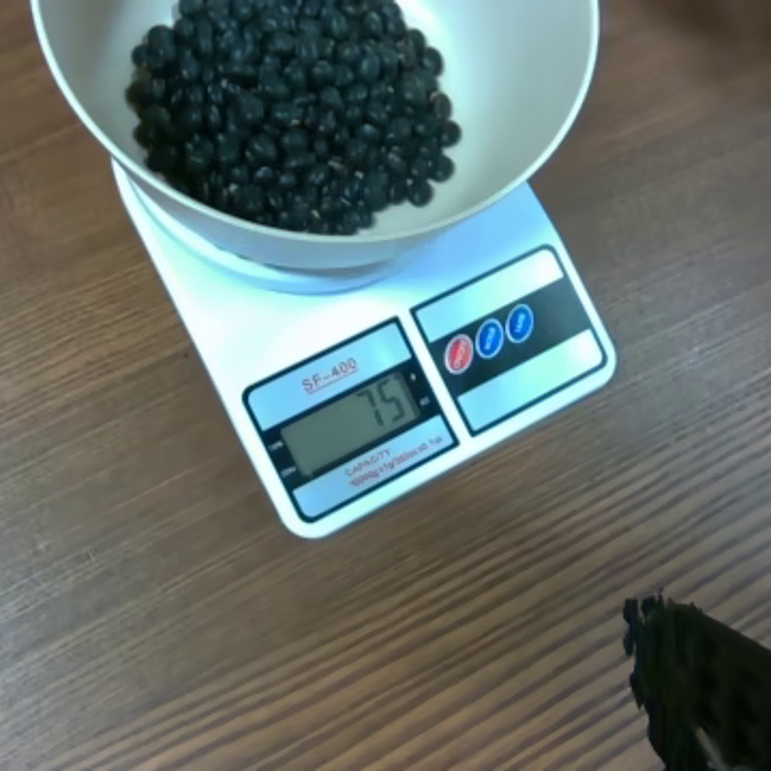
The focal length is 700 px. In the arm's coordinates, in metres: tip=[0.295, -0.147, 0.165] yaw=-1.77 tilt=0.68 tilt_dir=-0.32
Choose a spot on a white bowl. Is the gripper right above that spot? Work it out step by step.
White bowl: pixel (519, 43)
Going straight down, the gripper lands at: (280, 573)
Gap right in the image ≈ 0.079 m
Gap up in the image ≈ 0.182 m
Image right, in the arm's axes = (cos(yaw), sin(yaw)) = (cos(-1.77), sin(-1.77)) = (-0.198, -0.980)
Image up, in the arm's axes = (-sin(yaw), cos(yaw)) = (0.980, -0.198)
Move = gap right * image right + gap up * image up = 0.079 * (-0.198, -0.980) + 0.182 * (0.980, -0.198) = (0.163, -0.113) m
New position = tip + move = (0.295, -0.147) + (0.163, -0.113) = (0.458, -0.260) m
Length of the move = sqrt(0.163^2 + (-0.113)^2) = 0.198 m
Lined up (within 0.02 m)? 0.198 >= 0.02, so no
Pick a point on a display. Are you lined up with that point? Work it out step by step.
Display: pixel (375, 410)
Going straight down, the gripper lands at: (280, 573)
Gap right in the image ≈ 0.035 m
Gap up in the image ≈ 0.061 m
Image right, in the arm's axes = (cos(yaw), sin(yaw)) = (cos(-1.77), sin(-1.77)) = (-0.198, -0.980)
Image up, in the arm's axes = (-sin(yaw), cos(yaw)) = (0.980, -0.198)
Move = gap right * image right + gap up * image up = 0.035 * (-0.198, -0.980) + 0.061 * (0.980, -0.198) = (0.053, -0.046) m
New position = tip + move = (0.295, -0.147) + (0.053, -0.046) = (0.348, -0.193) m
Length of the move = sqrt(0.053^2 + (-0.046)^2) = 0.070 m
Lined up (within 0.02 m)? 0.070 >= 0.02, so no
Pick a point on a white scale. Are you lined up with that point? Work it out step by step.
White scale: pixel (384, 367)
Going straight down, the gripper lands at: (280, 573)
Gap right in the image ≈ 0.038 m
Gap up in the image ≈ 0.077 m
Image right, in the arm's axes = (cos(yaw), sin(yaw)) = (cos(-1.77), sin(-1.77)) = (-0.198, -0.980)
Image up, in the arm's axes = (-sin(yaw), cos(yaw)) = (0.980, -0.198)
Move = gap right * image right + gap up * image up = 0.038 * (-0.198, -0.980) + 0.077 * (0.980, -0.198) = (0.068, -0.052) m
New position = tip + move = (0.295, -0.147) + (0.068, -0.052) = (0.363, -0.199) m
Length of the move = sqrt(0.068^2 + (-0.052)^2) = 0.086 m
Lined up (within 0.02 m)? 0.086 >= 0.02, so no
